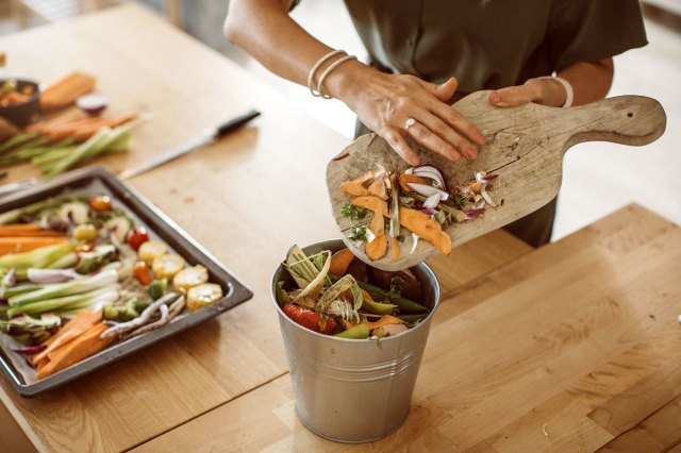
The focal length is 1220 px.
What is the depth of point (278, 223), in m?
1.863
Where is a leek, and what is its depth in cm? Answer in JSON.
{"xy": [66, 288], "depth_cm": 169.4}
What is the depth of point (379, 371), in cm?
139.1
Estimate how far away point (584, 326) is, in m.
1.657
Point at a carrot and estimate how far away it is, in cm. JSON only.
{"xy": [76, 350], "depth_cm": 156.9}
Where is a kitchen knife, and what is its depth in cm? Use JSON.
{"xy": [189, 145], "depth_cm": 206.2}
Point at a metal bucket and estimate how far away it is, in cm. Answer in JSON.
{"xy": [354, 369], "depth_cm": 138.0}
